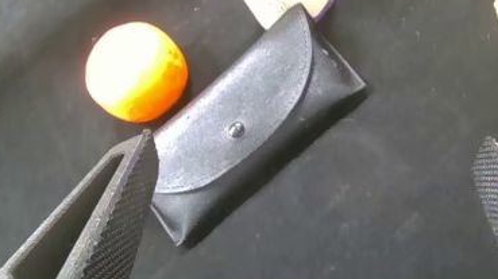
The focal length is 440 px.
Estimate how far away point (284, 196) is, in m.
0.278
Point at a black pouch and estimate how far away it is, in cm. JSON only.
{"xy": [253, 126], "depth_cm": 27.4}
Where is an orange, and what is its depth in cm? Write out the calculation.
Position in the image: (136, 69)
Endpoints: (99, 40), (174, 104)
Size in pixels = sqrt((174 - 99)**2 + (104 - 40)**2) = 99 px
True size ~ 7.4 cm
Distance from the camera = focal length * true size / size in pixels = 440 * 7.4 / 99 = 32.9 cm
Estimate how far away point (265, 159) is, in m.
0.278
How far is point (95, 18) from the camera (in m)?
0.440
